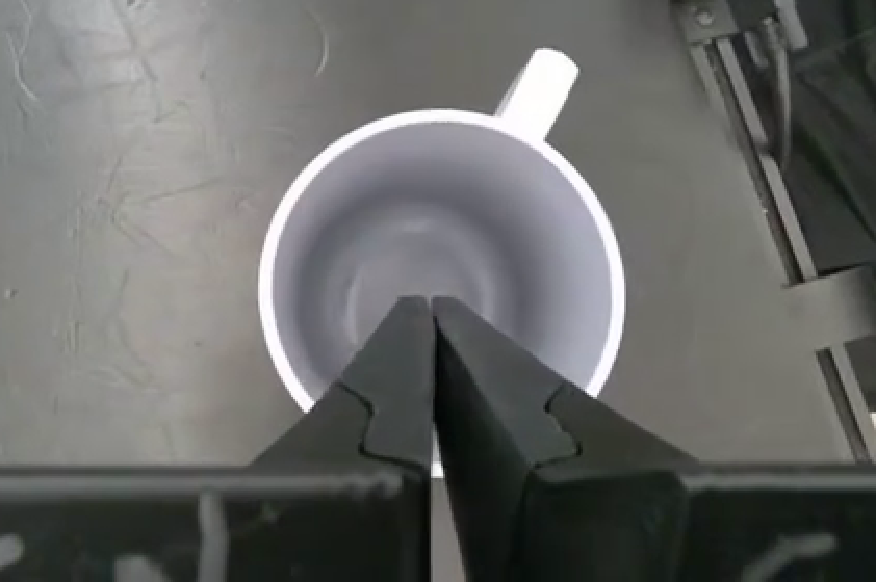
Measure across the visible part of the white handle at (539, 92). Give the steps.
Actual span ≈ 1.5 cm
Edge pixels: (517, 79), (563, 107)
Apparent span = √((563 - 517)² + (107 - 79)²) = 54 px
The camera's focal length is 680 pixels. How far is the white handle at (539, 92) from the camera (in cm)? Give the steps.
Depth = focal length · actual span / apparent span = 680 · 1.5 / 54 = 18.9 cm
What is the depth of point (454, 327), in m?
0.092
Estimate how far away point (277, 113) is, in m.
0.261
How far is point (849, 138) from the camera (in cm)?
52.1
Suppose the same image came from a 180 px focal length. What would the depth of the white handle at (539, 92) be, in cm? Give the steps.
Depth = focal length · actual span / apparent span = 180 · 1.5 / 54 = 5.0 cm
